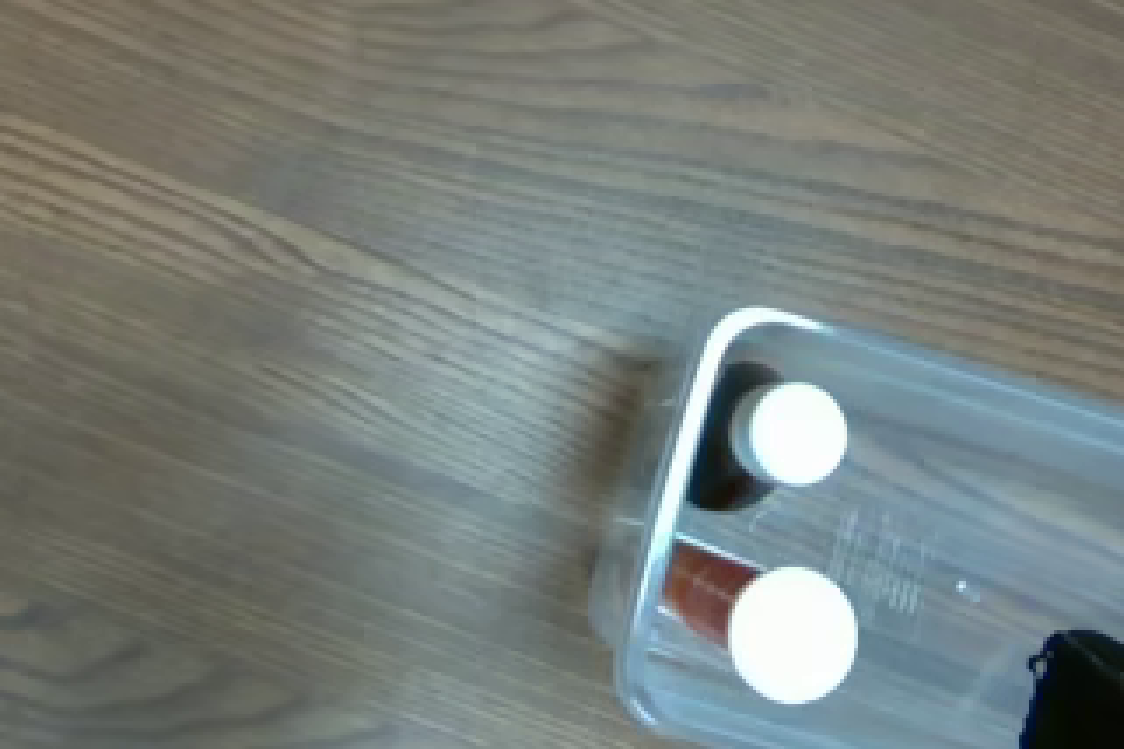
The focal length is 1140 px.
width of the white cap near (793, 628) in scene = 34 mm
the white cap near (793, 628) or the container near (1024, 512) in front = the white cap
